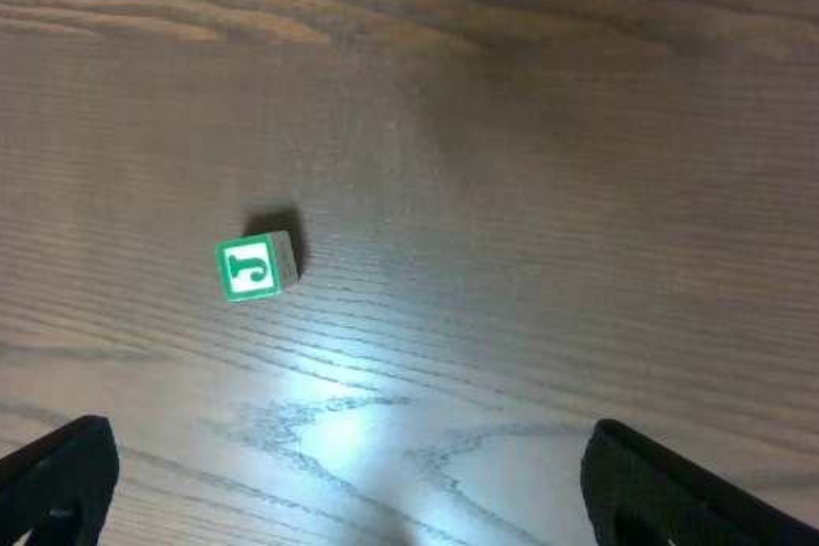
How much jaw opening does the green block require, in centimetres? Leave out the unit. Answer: 3.7
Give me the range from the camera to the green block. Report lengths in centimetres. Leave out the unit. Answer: 24.5
